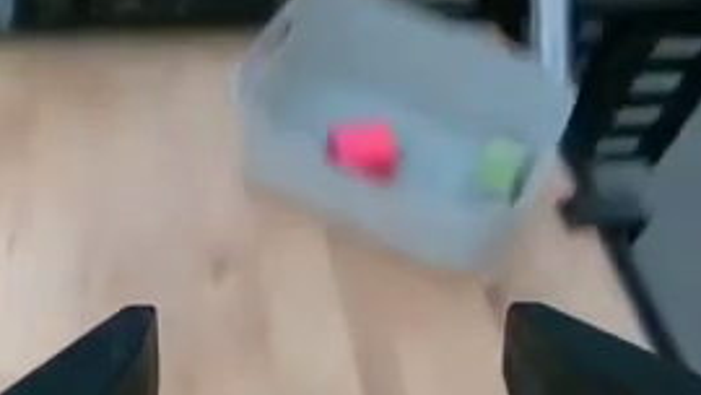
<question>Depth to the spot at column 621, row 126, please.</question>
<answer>I'd estimate 824mm.</answer>
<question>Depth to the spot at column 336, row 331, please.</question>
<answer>I'd estimate 508mm.</answer>
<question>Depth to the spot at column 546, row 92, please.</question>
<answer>I'd estimate 576mm.</answer>
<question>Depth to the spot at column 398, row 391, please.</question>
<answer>I'd estimate 490mm.</answer>
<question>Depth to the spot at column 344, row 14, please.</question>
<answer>I'd estimate 600mm.</answer>
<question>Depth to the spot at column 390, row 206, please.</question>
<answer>I'd estimate 520mm.</answer>
